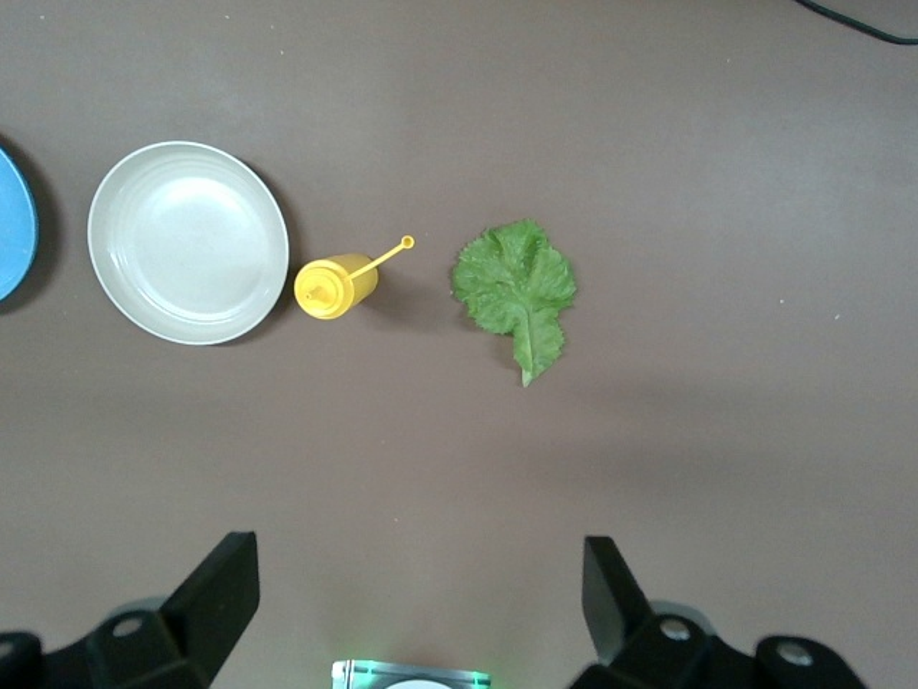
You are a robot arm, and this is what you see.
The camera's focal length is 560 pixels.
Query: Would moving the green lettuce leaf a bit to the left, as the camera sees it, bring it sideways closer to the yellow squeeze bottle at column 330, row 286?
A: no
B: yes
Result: B
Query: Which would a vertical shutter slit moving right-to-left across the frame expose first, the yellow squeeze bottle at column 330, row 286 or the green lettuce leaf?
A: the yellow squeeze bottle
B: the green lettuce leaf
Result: B
